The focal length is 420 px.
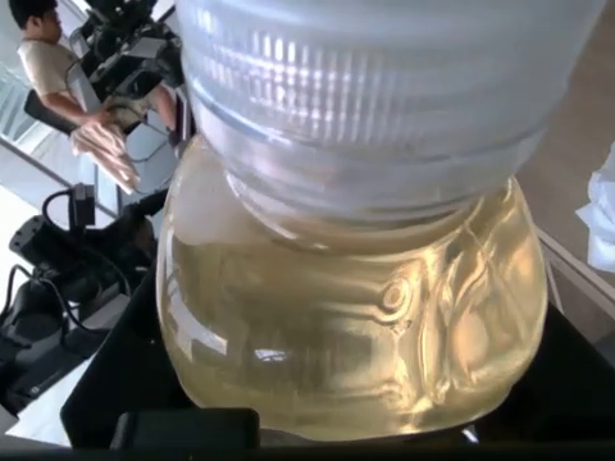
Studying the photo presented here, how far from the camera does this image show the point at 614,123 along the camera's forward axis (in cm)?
60.9

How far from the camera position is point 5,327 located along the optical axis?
57.0 centimetres

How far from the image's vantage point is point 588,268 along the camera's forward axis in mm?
508

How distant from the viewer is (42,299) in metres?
0.563

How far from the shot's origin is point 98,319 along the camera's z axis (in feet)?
1.947

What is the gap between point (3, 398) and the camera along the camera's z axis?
24.99 inches

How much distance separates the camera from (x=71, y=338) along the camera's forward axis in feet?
1.929

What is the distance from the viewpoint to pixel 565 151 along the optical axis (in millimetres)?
626
